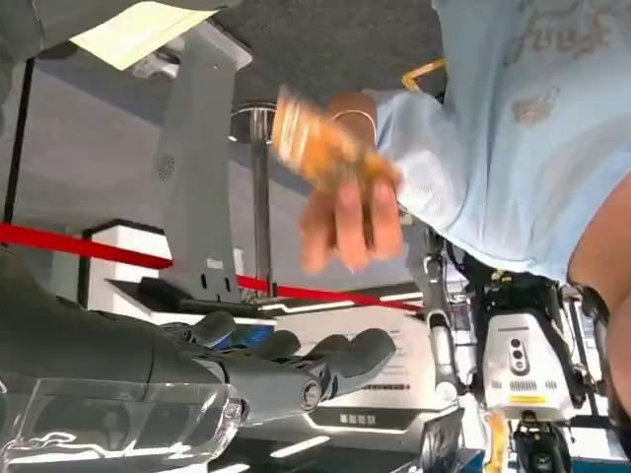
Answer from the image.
The depth of the surface at (392, 74) minus the depth of the surface at (487, 371) comes out to 34 cm.
The surface at (580, 357) has a depth from the camera of 165 cm.
The z-distance from the camera to the surface at (272, 72) is 191 cm.
The distance from the surface at (580, 357) to the surface at (487, 371) is 34 cm.
